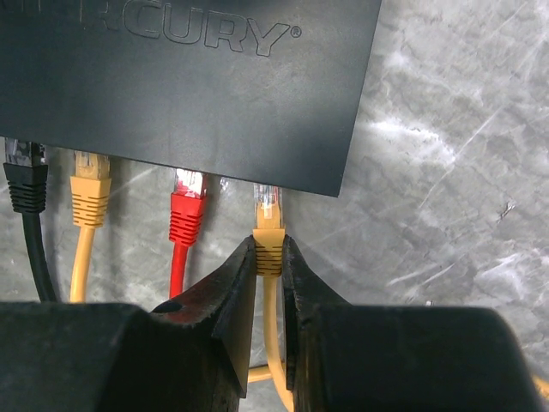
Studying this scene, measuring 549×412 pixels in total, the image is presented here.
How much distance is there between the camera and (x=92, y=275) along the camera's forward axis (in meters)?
0.17

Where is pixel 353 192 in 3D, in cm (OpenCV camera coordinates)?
(3.2, -0.5, 15.0)

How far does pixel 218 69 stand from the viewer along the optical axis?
11.9 centimetres

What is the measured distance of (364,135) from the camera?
0.473ft

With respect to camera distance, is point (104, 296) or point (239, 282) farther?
point (104, 296)

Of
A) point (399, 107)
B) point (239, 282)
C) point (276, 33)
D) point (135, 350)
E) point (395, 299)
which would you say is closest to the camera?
point (135, 350)

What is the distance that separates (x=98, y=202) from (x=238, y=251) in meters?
0.07

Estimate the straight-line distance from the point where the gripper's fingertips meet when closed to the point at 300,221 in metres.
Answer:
0.02

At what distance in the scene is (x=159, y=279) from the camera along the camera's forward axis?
0.17m

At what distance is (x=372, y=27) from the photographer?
0.11 meters

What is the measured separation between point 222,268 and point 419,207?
0.306ft

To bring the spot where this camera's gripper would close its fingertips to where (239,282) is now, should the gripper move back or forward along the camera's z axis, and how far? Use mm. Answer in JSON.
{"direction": "back", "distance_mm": 55}

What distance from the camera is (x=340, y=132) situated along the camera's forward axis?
0.12 metres

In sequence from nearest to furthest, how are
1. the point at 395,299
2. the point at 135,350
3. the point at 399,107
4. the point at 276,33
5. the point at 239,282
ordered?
1. the point at 135,350
2. the point at 239,282
3. the point at 276,33
4. the point at 399,107
5. the point at 395,299

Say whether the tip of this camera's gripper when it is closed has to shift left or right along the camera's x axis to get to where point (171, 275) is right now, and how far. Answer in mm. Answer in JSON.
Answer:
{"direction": "left", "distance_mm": 44}

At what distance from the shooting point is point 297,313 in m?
0.07

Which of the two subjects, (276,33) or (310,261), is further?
(310,261)

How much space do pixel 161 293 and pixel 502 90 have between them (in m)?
0.18

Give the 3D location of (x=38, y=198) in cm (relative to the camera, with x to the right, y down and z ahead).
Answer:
(-10.7, -0.2, 14.7)

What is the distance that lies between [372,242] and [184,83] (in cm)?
10.4

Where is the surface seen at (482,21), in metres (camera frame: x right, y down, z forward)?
(0.079, -0.072, 0.131)

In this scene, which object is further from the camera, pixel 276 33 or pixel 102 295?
pixel 102 295

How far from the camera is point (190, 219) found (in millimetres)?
142

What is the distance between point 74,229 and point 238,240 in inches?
3.17

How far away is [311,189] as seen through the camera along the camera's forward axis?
0.419 ft

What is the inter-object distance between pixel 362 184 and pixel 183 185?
7.7 centimetres

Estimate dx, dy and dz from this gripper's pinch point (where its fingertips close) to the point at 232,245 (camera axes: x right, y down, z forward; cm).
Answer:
(-1.7, 0.1, 1.0)
